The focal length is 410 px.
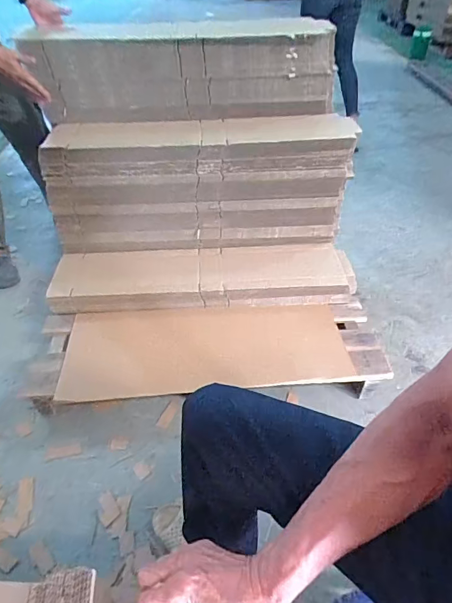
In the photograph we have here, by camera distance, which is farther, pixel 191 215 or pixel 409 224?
pixel 409 224

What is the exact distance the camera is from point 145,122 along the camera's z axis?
53.81 inches

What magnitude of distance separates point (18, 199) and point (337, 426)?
1989 millimetres

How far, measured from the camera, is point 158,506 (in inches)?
37.39

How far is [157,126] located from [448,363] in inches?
49.21

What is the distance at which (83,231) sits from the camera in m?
1.34

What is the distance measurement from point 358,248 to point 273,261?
55.2cm

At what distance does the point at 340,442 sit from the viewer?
0.51 metres

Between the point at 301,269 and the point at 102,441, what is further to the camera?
the point at 301,269

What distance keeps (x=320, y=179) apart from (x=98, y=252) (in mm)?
765

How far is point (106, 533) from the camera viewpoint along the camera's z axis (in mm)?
906

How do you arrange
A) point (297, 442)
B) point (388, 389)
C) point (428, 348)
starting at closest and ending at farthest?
point (297, 442), point (388, 389), point (428, 348)

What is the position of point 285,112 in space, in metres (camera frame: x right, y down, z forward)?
(0.198, -0.626, 1.364)

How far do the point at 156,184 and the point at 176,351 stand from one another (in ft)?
1.71

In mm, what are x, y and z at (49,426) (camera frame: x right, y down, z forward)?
(-460, 326, 1075)

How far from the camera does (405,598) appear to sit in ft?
1.42

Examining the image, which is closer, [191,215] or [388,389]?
[388,389]

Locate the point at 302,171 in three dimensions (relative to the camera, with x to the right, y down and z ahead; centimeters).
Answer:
(23.5, -40.1, 127.1)

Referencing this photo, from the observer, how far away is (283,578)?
15.48 inches

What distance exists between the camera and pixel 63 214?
1.30 metres

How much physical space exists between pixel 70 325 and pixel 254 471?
870 millimetres

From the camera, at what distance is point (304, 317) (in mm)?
1256

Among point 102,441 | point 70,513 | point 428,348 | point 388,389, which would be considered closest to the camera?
point 70,513
